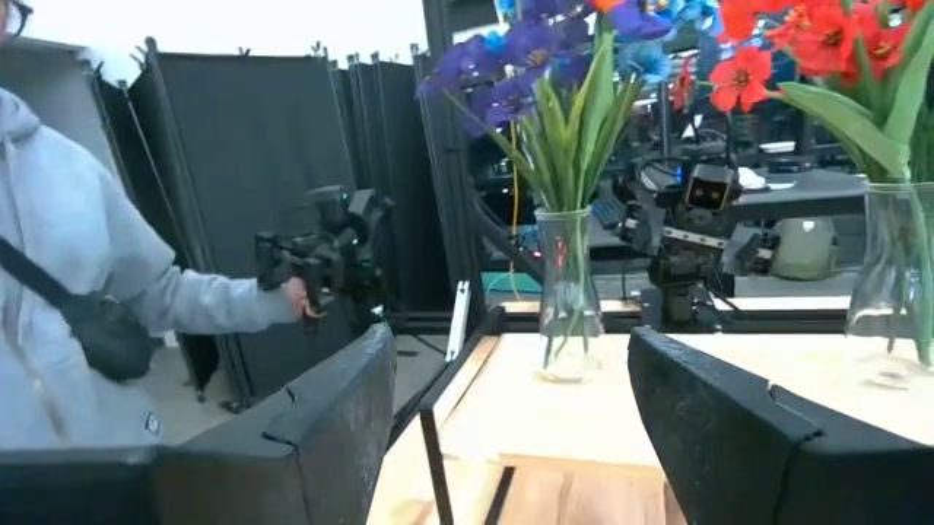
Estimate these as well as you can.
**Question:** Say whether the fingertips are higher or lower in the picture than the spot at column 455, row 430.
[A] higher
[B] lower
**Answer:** A

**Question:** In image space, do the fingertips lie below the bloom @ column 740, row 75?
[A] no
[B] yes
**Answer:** B

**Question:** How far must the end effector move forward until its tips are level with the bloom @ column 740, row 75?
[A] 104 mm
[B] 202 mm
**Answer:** B

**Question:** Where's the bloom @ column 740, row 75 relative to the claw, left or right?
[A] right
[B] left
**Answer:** A

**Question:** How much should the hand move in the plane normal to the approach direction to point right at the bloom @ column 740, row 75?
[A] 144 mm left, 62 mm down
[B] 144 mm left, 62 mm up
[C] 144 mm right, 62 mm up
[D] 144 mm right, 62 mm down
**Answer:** C

